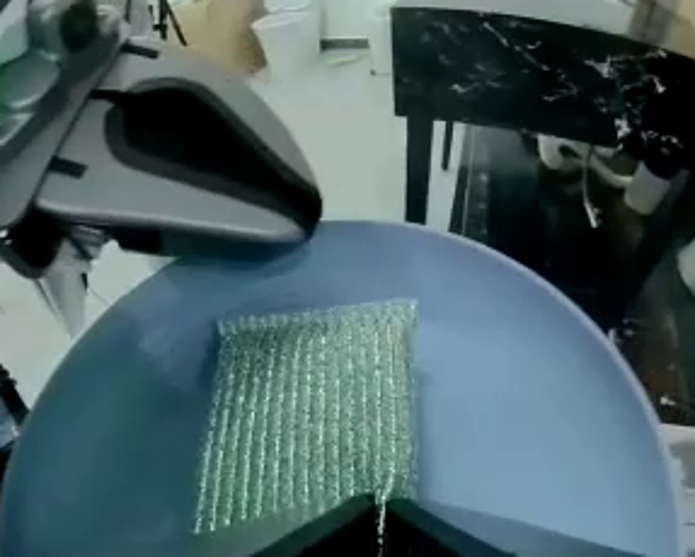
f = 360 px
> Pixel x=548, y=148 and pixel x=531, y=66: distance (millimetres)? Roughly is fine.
646
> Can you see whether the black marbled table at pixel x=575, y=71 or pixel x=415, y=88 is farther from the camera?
pixel x=415, y=88
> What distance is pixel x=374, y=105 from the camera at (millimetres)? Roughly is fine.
1998
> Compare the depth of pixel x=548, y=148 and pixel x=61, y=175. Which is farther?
pixel x=548, y=148
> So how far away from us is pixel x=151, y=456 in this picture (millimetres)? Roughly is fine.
150
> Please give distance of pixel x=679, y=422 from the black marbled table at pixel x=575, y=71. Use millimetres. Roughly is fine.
684
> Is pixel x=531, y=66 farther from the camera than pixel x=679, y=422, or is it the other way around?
pixel x=679, y=422
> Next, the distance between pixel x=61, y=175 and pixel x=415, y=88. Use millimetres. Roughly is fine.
443
